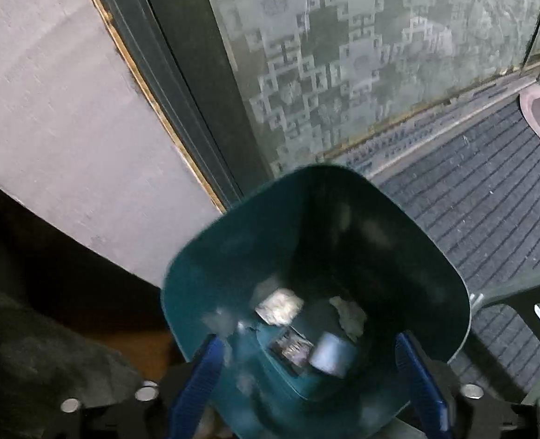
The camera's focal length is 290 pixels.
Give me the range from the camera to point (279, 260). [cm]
38.5 cm
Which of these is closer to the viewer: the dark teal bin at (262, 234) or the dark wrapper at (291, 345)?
the dark teal bin
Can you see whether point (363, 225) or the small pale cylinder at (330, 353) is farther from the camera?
the small pale cylinder at (330, 353)
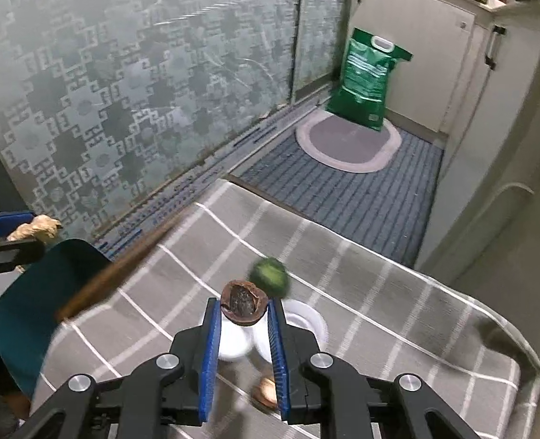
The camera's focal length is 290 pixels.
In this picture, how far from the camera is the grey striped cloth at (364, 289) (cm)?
17.9 cm
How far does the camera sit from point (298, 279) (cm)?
18.9 cm
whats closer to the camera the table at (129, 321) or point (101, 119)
the table at (129, 321)
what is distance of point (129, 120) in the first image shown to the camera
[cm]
19.7 cm
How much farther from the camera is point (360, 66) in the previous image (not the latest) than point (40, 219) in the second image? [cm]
17.9 cm
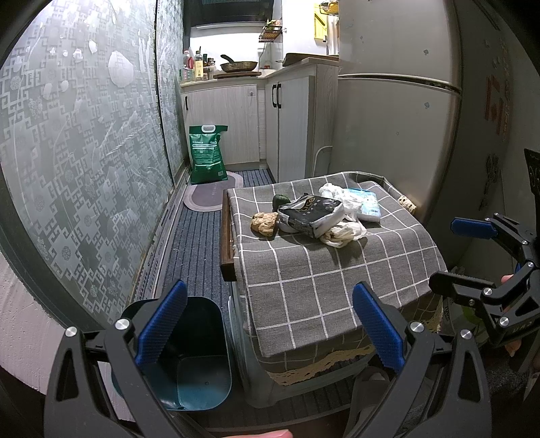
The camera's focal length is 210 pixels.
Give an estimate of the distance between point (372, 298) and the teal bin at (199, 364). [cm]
57.4 cm
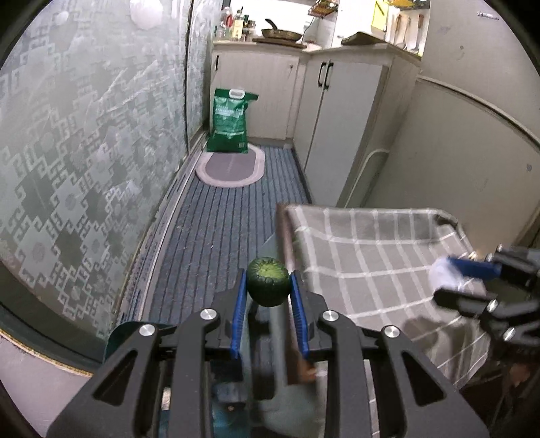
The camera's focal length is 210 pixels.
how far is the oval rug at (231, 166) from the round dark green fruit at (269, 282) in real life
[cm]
110.2 cm
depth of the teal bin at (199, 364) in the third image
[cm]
46.4 cm
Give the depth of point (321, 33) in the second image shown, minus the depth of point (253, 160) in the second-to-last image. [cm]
-51.0 cm
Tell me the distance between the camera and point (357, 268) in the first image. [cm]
37.9 cm
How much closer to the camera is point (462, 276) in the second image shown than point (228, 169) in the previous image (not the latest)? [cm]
105.4 cm
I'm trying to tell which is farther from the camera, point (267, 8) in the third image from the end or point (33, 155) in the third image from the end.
point (267, 8) in the third image from the end
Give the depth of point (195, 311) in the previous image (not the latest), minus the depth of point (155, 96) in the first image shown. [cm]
17.2 cm
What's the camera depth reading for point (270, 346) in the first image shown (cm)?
44.2 cm
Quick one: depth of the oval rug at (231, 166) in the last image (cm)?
113.0 cm
